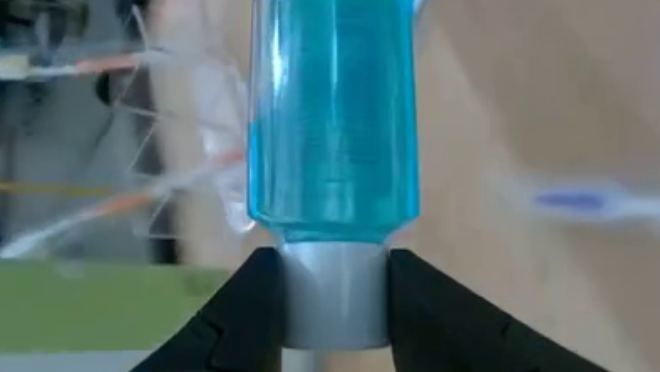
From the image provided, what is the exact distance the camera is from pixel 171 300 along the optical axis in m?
0.277

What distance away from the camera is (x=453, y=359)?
74 millimetres

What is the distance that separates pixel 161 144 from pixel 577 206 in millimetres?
411

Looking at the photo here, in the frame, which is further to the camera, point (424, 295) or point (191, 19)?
point (191, 19)

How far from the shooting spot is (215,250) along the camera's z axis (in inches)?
16.84

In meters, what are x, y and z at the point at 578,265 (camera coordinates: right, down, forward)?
(0.095, 0.031, 0.216)

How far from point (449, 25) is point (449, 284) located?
0.703ft

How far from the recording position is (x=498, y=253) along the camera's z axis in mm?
242

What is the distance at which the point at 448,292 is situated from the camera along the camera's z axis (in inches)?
3.42

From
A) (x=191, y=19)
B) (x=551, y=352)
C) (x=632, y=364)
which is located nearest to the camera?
(x=551, y=352)

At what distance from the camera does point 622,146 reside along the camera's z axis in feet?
0.686

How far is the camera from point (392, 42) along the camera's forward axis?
10.6 centimetres

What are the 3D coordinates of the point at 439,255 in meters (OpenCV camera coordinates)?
(0.052, 0.033, 0.265)

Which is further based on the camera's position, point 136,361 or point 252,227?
point 252,227

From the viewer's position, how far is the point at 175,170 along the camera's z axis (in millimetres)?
500

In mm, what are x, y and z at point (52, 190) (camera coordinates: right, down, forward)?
(-2019, 32, 3791)

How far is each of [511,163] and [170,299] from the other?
179mm

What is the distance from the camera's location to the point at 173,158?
50.6 cm

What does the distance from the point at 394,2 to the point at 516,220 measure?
0.506 feet

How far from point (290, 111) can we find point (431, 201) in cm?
18.2

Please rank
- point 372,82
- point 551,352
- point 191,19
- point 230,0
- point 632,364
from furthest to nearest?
point 191,19 > point 230,0 > point 632,364 > point 372,82 > point 551,352

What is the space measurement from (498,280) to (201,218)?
0.275 m

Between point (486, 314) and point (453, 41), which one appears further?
point (453, 41)
